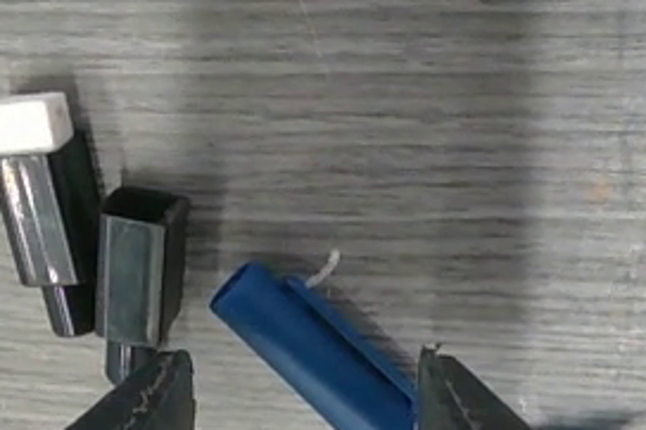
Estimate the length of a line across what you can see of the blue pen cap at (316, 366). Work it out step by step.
Actual span ~ 1.4 cm
Endpoints: (296, 388), (353, 328)
Span in pixels = sqrt((353 - 296)**2 + (388 - 328)**2) = 83 px
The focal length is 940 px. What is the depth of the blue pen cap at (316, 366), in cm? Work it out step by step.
Depth = focal length * actual span / span in pixels = 940 * 1.4 / 83 = 15.9 cm
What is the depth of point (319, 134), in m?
0.147
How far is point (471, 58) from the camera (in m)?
0.139
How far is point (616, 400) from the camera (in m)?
0.159
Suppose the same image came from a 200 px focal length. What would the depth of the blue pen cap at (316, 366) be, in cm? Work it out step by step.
Depth = focal length * actual span / span in pixels = 200 * 1.4 / 83 = 3.4 cm
